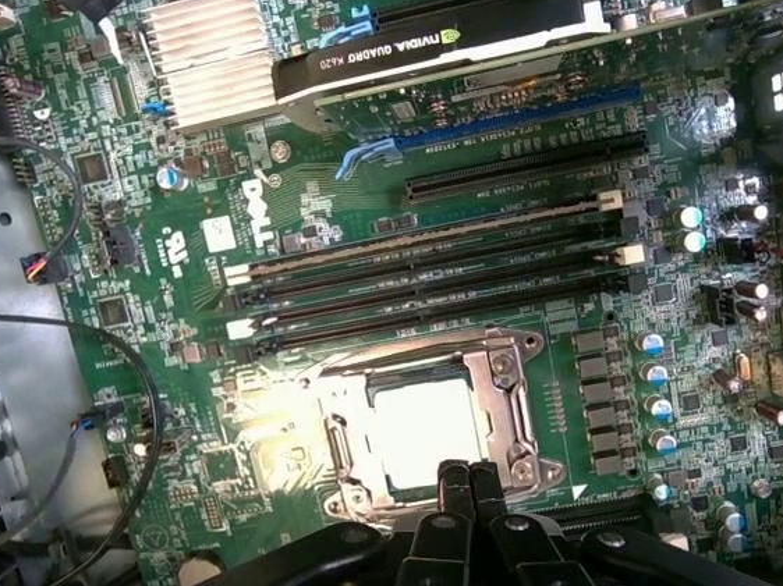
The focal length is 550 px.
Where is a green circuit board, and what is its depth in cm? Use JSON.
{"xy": [244, 485], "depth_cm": 23.9}
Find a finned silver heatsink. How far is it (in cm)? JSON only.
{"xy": [212, 60], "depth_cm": 20.4}
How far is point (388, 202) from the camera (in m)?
0.22
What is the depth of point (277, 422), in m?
0.23
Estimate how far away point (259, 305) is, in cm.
22.2
